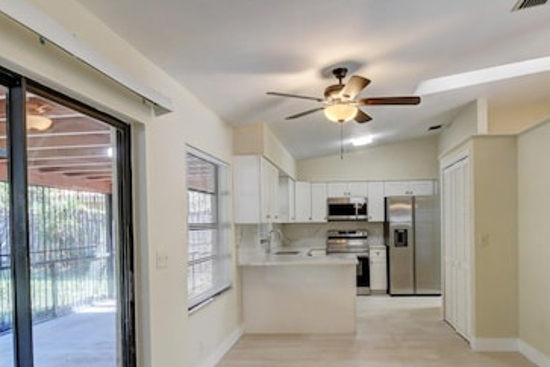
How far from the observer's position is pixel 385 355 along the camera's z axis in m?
3.88

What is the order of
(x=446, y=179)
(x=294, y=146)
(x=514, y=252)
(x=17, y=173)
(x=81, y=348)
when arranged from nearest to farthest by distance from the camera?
(x=17, y=173) < (x=81, y=348) < (x=514, y=252) < (x=446, y=179) < (x=294, y=146)

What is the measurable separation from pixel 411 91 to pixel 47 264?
11.9ft

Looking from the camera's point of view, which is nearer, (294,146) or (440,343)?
(440,343)

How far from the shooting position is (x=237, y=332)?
463 cm

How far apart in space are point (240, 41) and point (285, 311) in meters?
3.25

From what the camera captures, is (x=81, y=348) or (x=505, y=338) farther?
(x=505, y=338)

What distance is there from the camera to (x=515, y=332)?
3.86m

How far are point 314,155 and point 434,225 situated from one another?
8.30ft

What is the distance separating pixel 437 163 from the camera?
735cm

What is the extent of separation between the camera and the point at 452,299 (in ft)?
15.9

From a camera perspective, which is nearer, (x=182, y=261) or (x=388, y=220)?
(x=182, y=261)

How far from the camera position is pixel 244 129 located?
4.88 meters

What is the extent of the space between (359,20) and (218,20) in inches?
33.9

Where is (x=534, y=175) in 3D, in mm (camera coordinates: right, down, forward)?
(2474, -79, 3630)

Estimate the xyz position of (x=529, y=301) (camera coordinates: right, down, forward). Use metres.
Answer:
(2.52, 1.16, 3.65)

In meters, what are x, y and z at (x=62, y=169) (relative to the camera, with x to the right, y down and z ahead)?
(-1.17, -0.06, 2.49)

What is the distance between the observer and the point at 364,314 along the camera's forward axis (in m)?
5.69

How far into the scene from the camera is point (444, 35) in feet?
9.81

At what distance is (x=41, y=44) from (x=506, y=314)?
14.5 feet

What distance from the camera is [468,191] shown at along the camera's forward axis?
14.0 feet

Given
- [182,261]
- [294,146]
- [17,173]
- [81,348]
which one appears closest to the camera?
[17,173]

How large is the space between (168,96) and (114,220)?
1.02 metres
